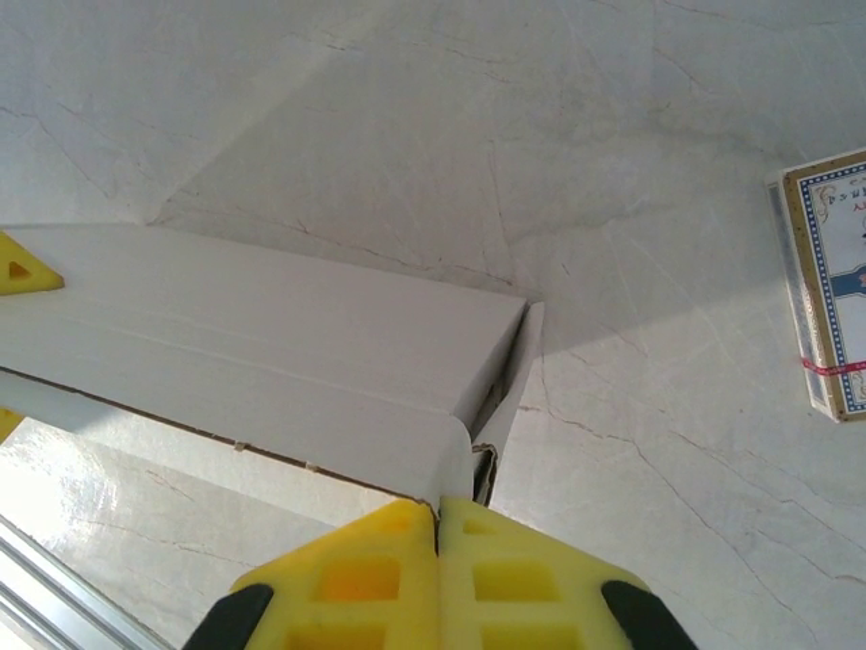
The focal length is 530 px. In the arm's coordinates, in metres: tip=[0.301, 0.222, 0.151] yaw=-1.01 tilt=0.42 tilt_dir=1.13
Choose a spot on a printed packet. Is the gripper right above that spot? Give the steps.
Printed packet: pixel (828, 283)
Where the gripper would land: (448, 501)
Offset right in the picture ≈ 0.107 m
Offset up in the picture ≈ 0.038 m
Picture right, in the arm's axes = (cos(yaw), sin(yaw)) = (cos(-1.01), sin(-1.01)) = (0.532, -0.847)
Picture up, in the arm's axes = (-sin(yaw), cos(yaw)) = (0.847, 0.532)
Move = offset right × picture right + offset up × picture up = 0.107 × (0.532, -0.847) + 0.038 × (0.847, 0.532) = (0.089, -0.070) m
Target = tip + move = (0.301, 0.222) + (0.089, -0.070) = (0.390, 0.152) m
Length of the move = √(0.089² + (-0.070)²) = 0.113 m
Lined up (within 0.02 m)? 0.113 ≥ 0.02, so no
